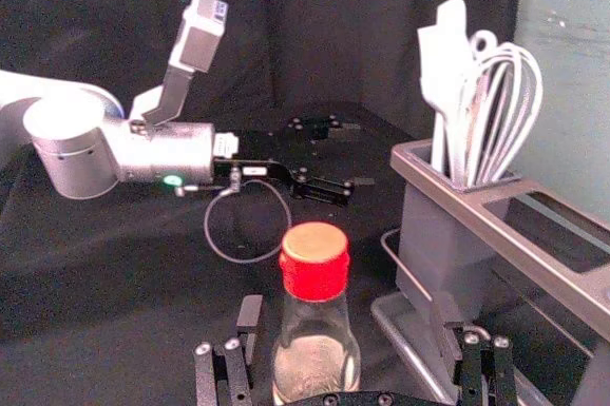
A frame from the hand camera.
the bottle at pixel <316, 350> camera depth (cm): 19.1
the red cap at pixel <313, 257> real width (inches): 1.2
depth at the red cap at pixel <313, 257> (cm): 17.2
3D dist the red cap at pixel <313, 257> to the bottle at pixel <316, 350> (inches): 2.0
